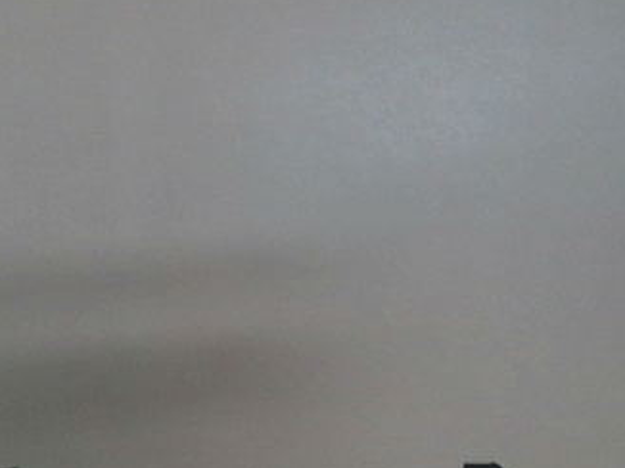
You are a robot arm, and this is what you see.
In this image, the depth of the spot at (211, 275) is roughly 60.7 centimetres.
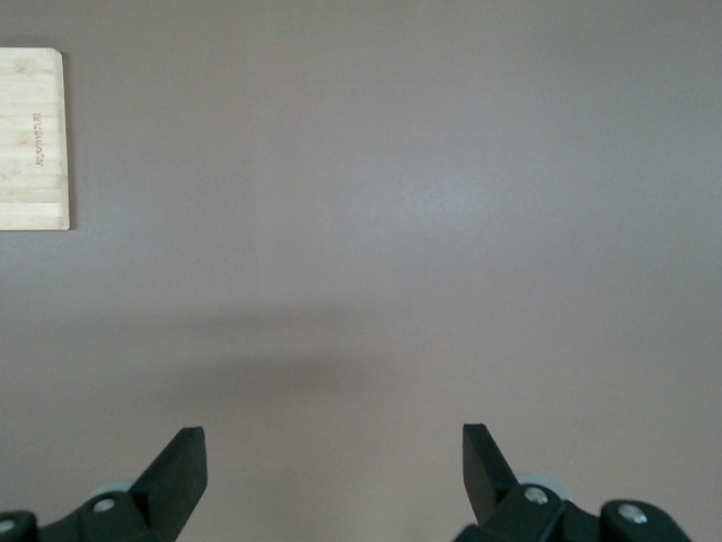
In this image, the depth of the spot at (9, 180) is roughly 58.4 centimetres.
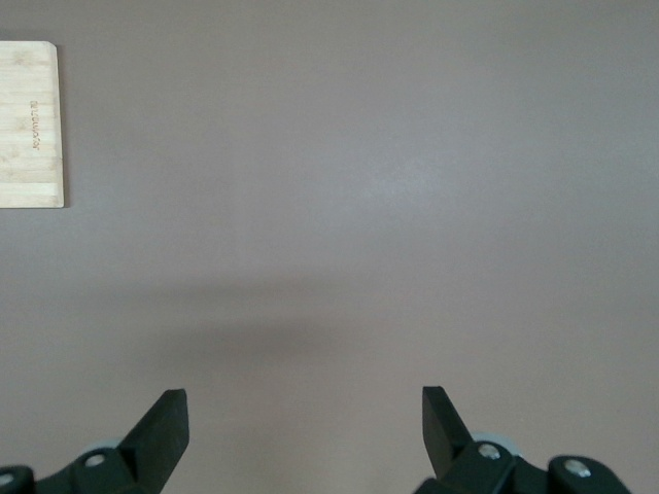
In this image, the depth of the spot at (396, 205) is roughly 59.8 centimetres.
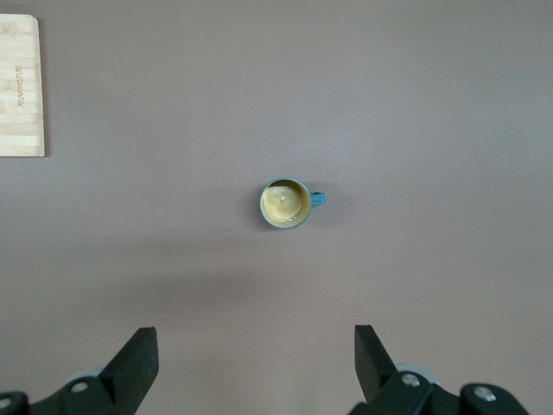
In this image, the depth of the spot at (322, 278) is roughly 63.0 centimetres.
